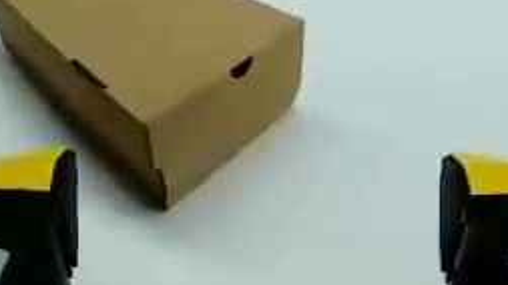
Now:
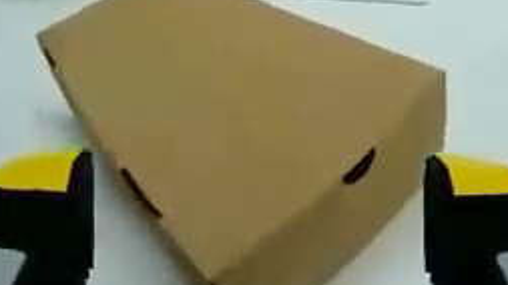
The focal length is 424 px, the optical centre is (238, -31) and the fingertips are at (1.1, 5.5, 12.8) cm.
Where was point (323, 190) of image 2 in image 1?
[218, 74]
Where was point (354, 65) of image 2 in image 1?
[237, 9]
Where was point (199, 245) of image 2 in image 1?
[132, 101]
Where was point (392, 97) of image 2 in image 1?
[264, 28]
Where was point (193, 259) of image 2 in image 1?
[128, 112]
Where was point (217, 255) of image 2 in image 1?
[147, 106]
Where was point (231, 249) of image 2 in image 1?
[157, 104]
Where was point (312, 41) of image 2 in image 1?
out of view
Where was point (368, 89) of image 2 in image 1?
[246, 23]
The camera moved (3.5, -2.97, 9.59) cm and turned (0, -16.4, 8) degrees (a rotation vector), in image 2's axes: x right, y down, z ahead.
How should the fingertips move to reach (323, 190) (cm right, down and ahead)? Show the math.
Same point in image 1: (218, 74)
Lens distortion: too large to triangulate
Estimated depth ≈ 15.8 cm
Right of the camera ≈ 3.6 cm
Down from the camera ≈ 9.3 cm
From the fingertips = (right, down, depth) − fingertips = (3.6, 9.3, 15.8) − (1.1, 5.5, 12.8) = (2.5, 3.8, 3.0) cm
Between the fingers? no
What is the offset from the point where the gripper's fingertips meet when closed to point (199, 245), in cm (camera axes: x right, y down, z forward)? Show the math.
Same point in image 1: (132, 101)
Lens distortion: too large to triangulate
Estimated depth ≈ 14.2 cm
Right of the camera ≈ -1.6 cm
Down from the camera ≈ 11.0 cm
From the fingertips = (right, down, depth) − fingertips = (-1.6, 11.0, 14.2) − (1.1, 5.5, 12.8) = (-2.7, 5.5, 1.4) cm
Between the fingers? no
